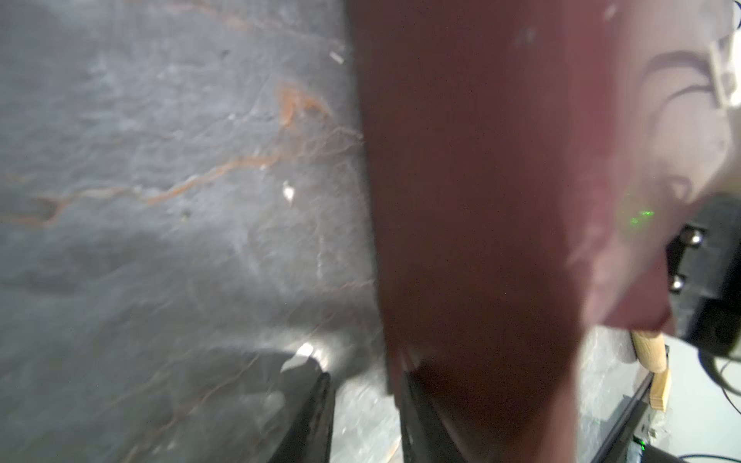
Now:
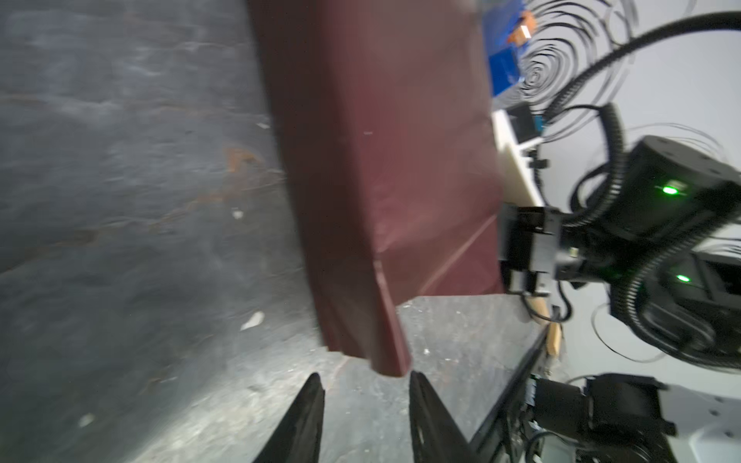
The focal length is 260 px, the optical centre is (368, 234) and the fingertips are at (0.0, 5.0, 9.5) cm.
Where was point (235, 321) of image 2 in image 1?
[272, 358]
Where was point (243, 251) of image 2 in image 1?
[292, 250]
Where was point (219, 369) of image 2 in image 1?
[242, 431]
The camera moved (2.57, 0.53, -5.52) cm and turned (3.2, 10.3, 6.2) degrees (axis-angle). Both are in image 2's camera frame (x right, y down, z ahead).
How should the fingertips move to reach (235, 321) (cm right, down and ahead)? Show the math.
In image 1: (272, 358)
Lens distortion: small
Without the rotation = (272, 358) rotated by (-3.2, -10.3, -6.2) degrees = (227, 402)
Disparity in y = 402 − 321 = 81 px
Pixels from centre = 402 − 234 = 168 px
Depth = (focal length × move down − pixels from centre × move ahead) / disparity = (260 × 0.53 − 168 × (-5.52)) / 81 = (137.8 − (-927.36)) / 81 = 1065.16 / 81 = 13.2 cm
Right of the camera ≈ -6.8 cm
Down from the camera ≈ 4.1 cm
From the fingertips = (right, down, depth) − fingertips = (-6.8, 4.1, 13.2) − (0.0, 5.0, 9.5) = (-6.8, -0.9, 3.7) cm
Would closing now pinch that exact spot? no
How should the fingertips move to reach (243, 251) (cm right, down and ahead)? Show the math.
In image 1: (292, 250)
Lens distortion: small
Without the rotation = (292, 250) rotated by (-3.2, -10.3, -6.2) degrees = (241, 278)
Disparity in y = 278 − 251 = 27 px
Pixels from centre = 278 − 234 = 44 px
Depth = (focal length × move down − pixels from centre × move ahead) / disparity = (260 × 0.53 − 44 × (-5.52)) / 27 = (137.8 − (-242.88)) / 27 = 380.68 / 27 = 14.1 cm
Right of the camera = (x − centre x) × depth / focal length = (243 − 368) × 14.1 / 260 = -6.8 cm
Down from the camera = (y − centre y) × depth / focal length = (251 − 234) × 14.1 / 260 = 0.9 cm
From the fingertips = (right, down, depth) − fingertips = (-6.8, 0.9, 14.1) − (0.0, 5.0, 9.5) = (-6.8, -4.1, 4.6) cm
Would closing now pinch that exact spot? no
